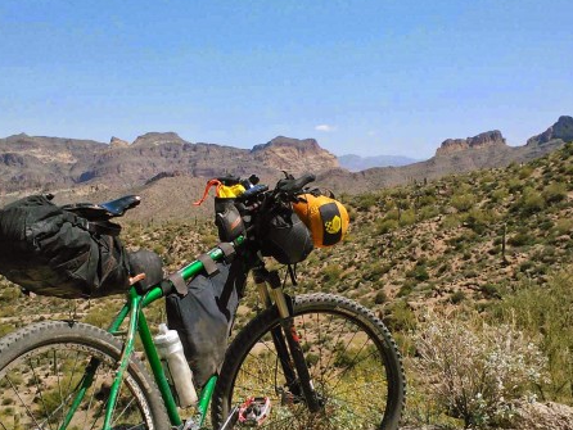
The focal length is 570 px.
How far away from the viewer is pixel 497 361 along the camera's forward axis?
4.75 meters

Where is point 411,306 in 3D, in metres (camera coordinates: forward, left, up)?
(18.39, -3.99, -2.93)

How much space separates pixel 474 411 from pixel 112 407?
10.5ft

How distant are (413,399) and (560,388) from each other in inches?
70.3

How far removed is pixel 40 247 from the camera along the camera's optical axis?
2.13 metres

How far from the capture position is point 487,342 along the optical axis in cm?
514

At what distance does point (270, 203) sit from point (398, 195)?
1297 inches

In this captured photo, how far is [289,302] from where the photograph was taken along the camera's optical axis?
321 centimetres

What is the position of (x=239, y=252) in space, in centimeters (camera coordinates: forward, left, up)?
(314, 26, -21)

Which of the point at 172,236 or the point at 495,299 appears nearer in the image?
the point at 495,299

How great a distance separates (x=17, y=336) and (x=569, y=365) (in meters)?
6.30

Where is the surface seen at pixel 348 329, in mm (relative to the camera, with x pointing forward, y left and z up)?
(3727, -406, -750)

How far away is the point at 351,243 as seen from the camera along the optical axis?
2892 cm

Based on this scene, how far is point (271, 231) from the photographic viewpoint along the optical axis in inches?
121

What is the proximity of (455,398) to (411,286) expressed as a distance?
52.6 ft

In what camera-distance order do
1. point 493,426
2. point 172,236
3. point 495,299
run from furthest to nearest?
1. point 172,236
2. point 495,299
3. point 493,426

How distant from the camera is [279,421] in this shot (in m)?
3.58

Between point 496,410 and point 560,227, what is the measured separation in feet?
61.0

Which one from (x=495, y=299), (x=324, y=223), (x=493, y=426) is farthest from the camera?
(x=495, y=299)

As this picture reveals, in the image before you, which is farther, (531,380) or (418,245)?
(418,245)

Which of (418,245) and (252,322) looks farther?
(418,245)

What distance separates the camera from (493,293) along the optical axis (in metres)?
17.7

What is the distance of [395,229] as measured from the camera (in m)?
28.7
